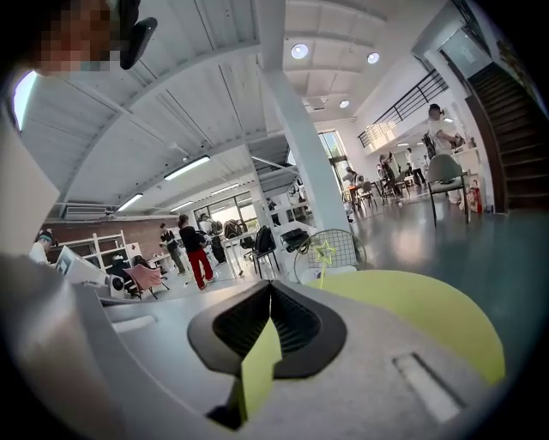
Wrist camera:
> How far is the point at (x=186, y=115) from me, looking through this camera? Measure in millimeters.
1460 mm
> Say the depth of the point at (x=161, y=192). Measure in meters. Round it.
3.41 m
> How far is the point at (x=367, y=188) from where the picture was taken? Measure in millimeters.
3062 mm
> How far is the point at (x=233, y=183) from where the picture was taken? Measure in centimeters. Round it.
415 cm
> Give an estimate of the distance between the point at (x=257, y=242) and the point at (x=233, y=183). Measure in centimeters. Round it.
271 cm
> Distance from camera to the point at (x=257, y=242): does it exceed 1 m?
Yes
